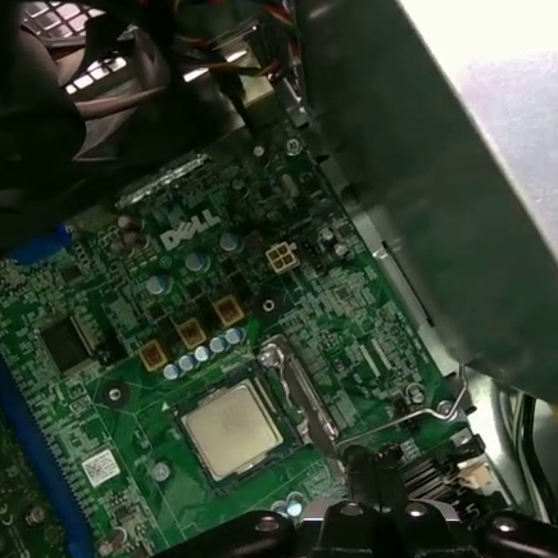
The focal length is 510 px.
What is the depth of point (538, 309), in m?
0.099
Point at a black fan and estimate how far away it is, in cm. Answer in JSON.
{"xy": [22, 153], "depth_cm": 12.6}
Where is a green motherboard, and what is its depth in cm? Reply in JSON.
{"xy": [216, 332], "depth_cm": 21.7}
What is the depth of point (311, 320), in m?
0.220
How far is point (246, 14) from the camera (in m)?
0.180
